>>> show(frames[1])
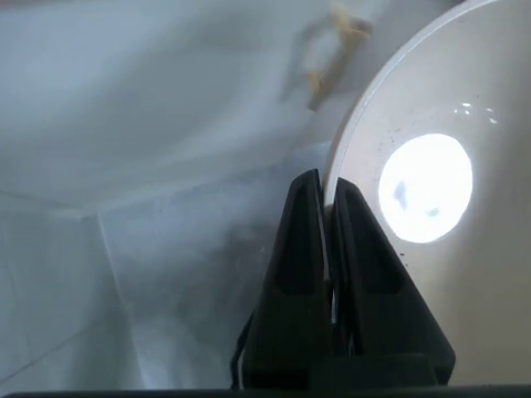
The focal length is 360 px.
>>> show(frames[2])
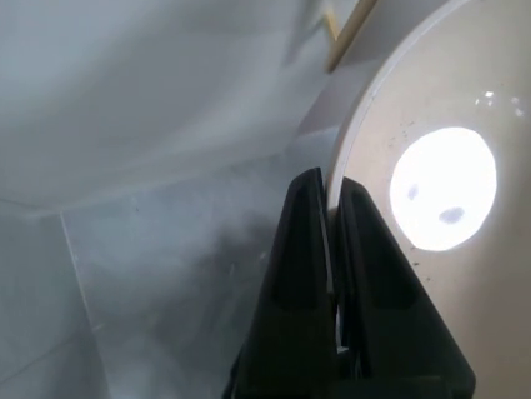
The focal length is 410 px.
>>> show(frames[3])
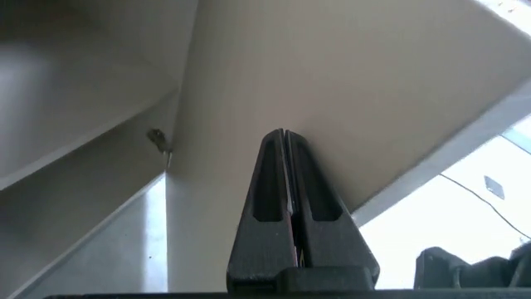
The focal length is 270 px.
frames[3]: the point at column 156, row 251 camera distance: 67.8 cm.
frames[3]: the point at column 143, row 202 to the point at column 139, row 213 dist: 3.1 cm.
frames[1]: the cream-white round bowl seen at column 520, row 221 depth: 15.6 cm.
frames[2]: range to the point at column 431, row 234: 16.4 cm.
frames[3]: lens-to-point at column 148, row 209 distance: 72.0 cm.
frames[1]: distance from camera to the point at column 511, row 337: 14.2 cm.
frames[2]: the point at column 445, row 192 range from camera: 16.0 cm.
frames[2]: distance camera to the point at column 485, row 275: 16.1 cm.
